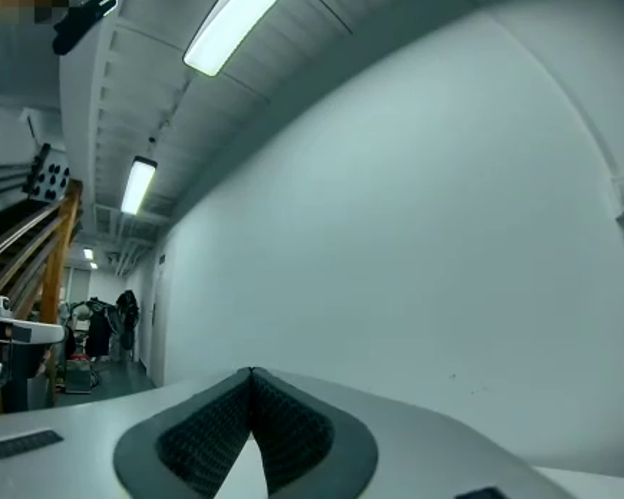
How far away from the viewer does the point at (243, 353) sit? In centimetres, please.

103.2

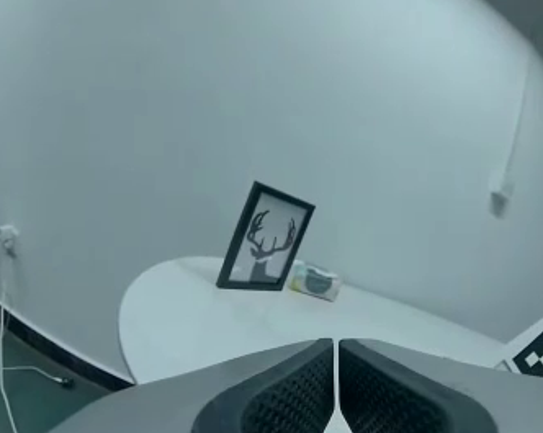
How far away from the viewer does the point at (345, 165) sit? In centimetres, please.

75.5

